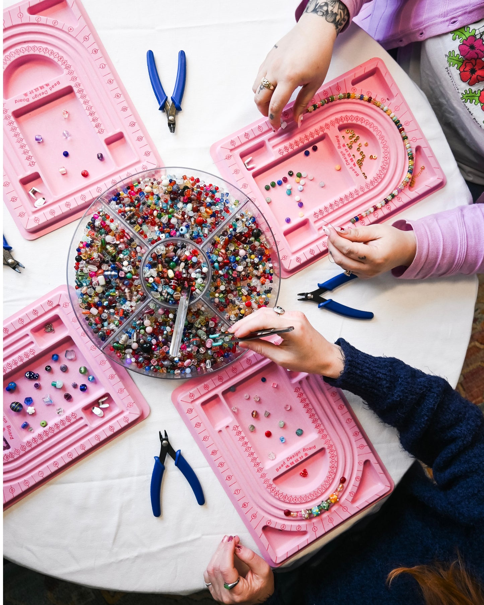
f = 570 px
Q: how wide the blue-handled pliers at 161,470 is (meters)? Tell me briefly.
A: About 0.067 m across.
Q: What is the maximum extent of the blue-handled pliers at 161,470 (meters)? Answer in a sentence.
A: It's 0.133 m long.
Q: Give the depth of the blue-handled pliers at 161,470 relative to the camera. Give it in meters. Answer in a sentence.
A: I'd estimate 0.884 m.
